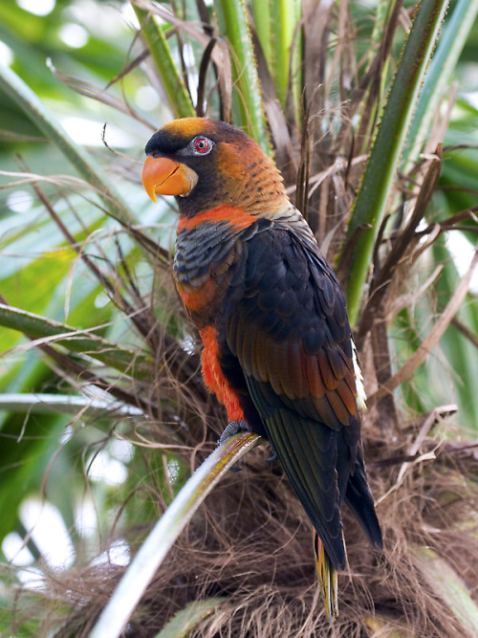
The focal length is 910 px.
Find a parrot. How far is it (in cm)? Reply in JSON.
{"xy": [269, 320], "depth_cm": 42.2}
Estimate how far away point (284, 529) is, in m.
0.462
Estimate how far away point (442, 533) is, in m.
0.476
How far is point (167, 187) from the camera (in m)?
0.436
